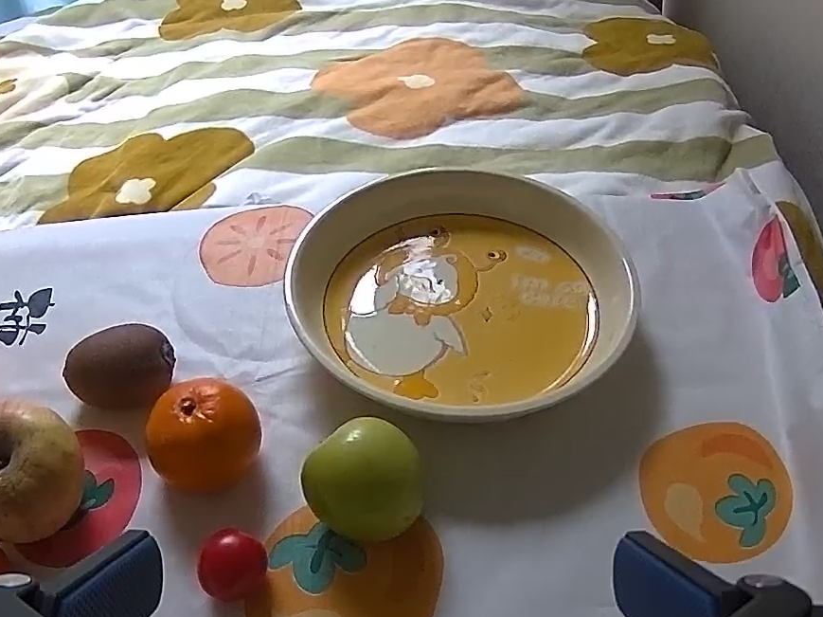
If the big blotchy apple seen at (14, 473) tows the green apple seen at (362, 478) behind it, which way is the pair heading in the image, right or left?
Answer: left
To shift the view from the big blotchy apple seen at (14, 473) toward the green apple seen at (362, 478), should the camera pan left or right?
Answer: right
